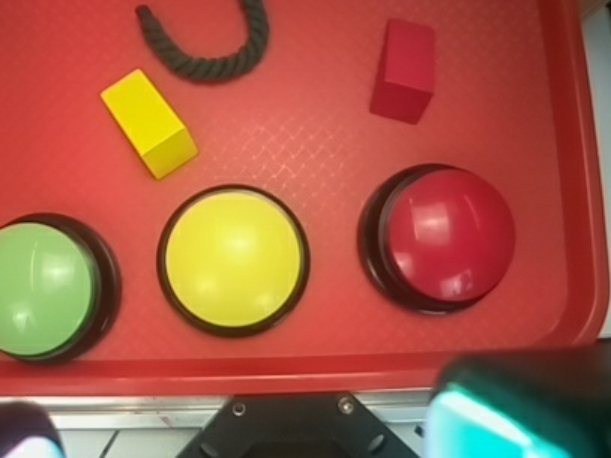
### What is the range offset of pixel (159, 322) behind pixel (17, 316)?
roughly 1.6 in

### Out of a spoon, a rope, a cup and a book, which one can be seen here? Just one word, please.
Rope

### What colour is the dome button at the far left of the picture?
The button at the far left is green.

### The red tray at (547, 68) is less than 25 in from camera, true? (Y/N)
Y

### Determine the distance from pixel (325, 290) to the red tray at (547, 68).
roughly 8.0 in

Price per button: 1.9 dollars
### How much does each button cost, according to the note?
1.9 dollars

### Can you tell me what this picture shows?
A robot or hand-held gripper's camera looks down on a tray holding some round dome buttons, a couple of blocks and a piece of rope.

